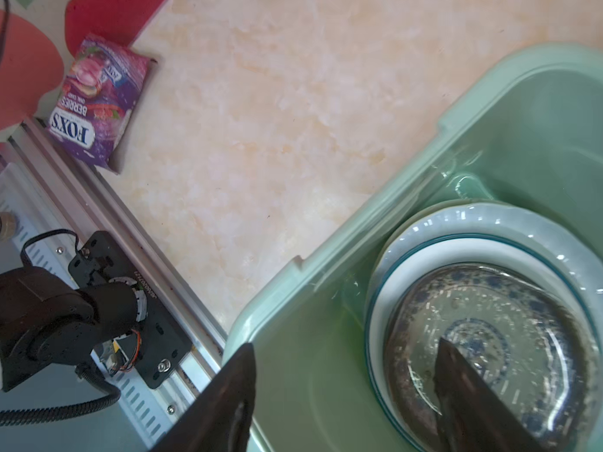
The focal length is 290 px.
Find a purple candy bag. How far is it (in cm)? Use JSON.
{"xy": [101, 101], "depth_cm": 37.6}
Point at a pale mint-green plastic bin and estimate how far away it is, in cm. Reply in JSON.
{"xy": [329, 249], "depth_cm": 14.8}
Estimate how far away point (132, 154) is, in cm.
39.5
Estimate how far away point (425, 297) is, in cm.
22.0
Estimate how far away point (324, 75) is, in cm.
35.7
